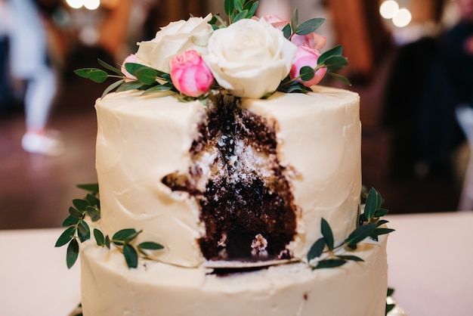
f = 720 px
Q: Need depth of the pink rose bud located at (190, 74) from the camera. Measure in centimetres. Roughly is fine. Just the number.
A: 45
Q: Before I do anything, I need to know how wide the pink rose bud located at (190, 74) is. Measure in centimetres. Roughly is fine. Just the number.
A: 3
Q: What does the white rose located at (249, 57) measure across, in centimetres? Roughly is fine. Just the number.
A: 6
